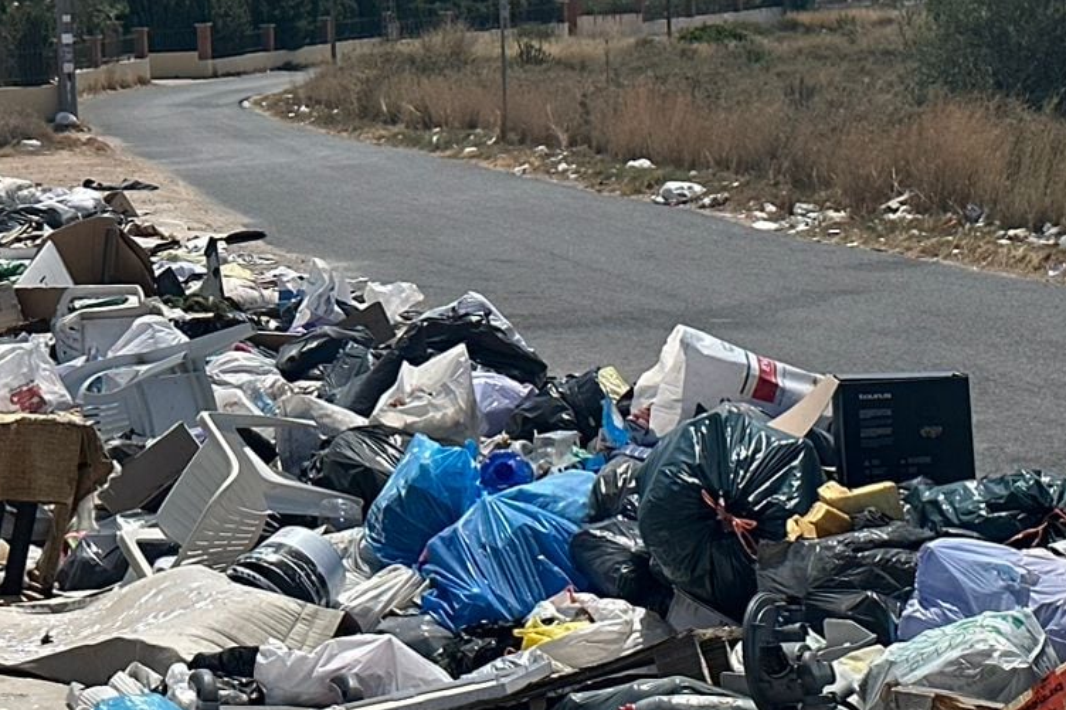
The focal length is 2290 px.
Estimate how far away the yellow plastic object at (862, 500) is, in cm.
688.7
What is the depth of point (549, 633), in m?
6.492
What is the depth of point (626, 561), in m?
6.844
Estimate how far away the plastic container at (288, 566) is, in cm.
753.5
